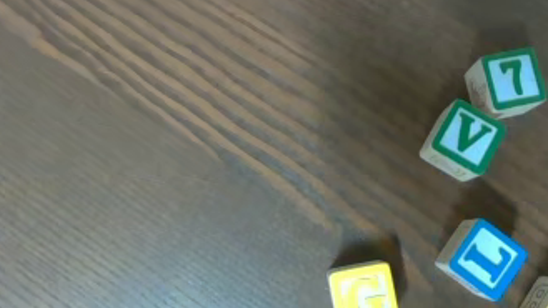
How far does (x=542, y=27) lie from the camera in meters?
0.303

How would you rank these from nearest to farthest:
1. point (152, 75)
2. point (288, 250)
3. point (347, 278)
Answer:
1. point (347, 278)
2. point (288, 250)
3. point (152, 75)

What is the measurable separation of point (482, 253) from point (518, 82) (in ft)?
0.297

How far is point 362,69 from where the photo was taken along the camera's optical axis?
307mm

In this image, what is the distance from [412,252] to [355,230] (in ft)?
0.108

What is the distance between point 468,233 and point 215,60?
0.167m

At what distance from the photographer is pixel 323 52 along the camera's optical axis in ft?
1.015

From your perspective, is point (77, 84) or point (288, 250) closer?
point (288, 250)

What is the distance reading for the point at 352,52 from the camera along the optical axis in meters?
0.308

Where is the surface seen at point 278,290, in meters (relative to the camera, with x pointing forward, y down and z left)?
(0.291, 0.073, -0.003)

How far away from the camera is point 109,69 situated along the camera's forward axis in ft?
1.037

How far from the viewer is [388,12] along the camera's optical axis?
0.311 metres

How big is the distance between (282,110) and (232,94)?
3.0 cm

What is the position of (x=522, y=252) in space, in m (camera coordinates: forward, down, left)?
(0.256, 0.049, -0.123)

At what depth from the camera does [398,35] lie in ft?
1.011

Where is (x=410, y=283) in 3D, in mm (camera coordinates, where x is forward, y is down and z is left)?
(286, 70, -74)

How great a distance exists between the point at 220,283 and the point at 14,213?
0.118 metres

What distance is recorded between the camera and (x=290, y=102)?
0.306m

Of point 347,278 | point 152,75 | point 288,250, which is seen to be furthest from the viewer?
point 152,75

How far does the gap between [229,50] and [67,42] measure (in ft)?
0.301

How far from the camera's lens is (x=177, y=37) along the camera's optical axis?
31.6cm

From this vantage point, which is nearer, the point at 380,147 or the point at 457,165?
the point at 457,165
